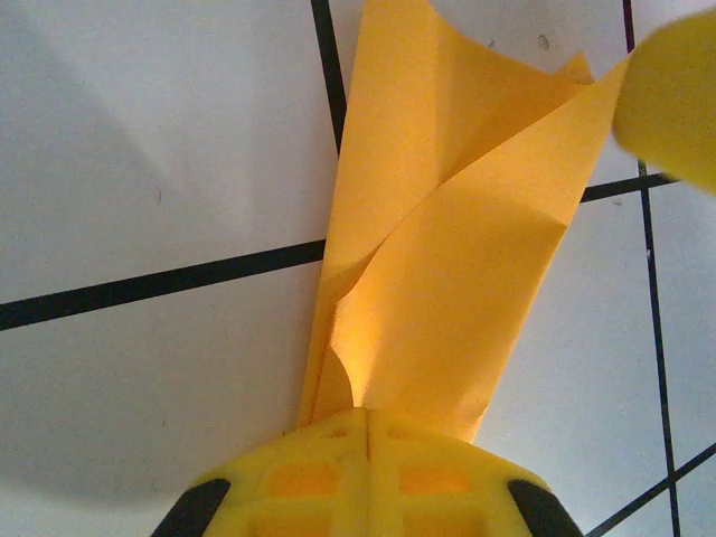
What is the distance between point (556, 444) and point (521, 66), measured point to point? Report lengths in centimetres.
10.2 centimetres

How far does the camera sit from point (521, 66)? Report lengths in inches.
4.3 inches

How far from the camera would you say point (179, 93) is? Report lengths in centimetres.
7.7 centimetres

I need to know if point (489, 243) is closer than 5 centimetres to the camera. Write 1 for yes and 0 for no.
0

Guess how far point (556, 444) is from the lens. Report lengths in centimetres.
12.3 centimetres

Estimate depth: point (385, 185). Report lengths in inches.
3.7 inches

